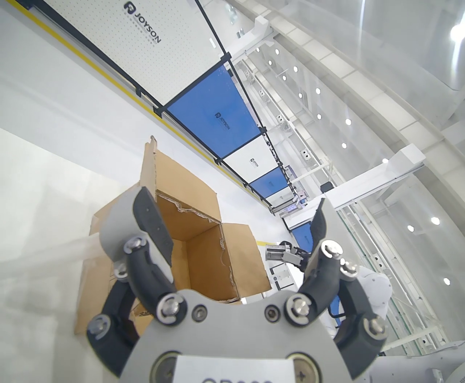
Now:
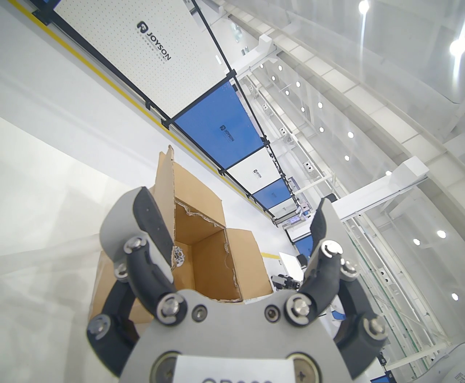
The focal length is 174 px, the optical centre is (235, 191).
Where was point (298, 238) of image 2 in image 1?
[295, 226]
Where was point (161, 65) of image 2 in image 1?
[150, 49]
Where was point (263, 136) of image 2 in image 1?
[260, 124]
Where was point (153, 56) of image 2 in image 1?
[142, 38]
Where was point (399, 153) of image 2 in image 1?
[396, 140]
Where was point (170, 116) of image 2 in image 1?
[163, 104]
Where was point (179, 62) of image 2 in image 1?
[170, 45]
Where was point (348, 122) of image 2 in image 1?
[346, 108]
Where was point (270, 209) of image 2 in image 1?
[267, 198]
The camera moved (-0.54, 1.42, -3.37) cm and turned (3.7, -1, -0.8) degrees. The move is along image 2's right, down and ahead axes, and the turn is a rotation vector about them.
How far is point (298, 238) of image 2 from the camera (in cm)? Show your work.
Same point in image 1: (295, 226)
Lens distortion: small
With the camera's turn undone = (295, 226) rotated by (-3.7, 1, 0.8) degrees = (299, 239)
Shift in x = 299 − 298 = 1 px, too small to triangulate
Depth ≈ 588.2 cm
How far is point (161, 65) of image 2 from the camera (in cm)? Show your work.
Same point in image 1: (150, 49)
Lens distortion: too large to triangulate
Depth ≈ 182.6 cm
